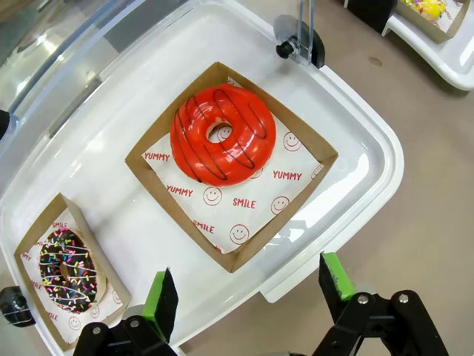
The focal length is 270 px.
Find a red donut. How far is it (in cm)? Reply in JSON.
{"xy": [227, 162], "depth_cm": 21.6}
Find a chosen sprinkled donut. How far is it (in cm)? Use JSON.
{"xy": [72, 283], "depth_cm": 23.3}
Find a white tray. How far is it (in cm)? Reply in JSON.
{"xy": [79, 165], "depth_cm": 27.1}
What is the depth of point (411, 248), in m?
0.217
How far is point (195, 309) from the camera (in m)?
0.227
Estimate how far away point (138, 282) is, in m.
0.243
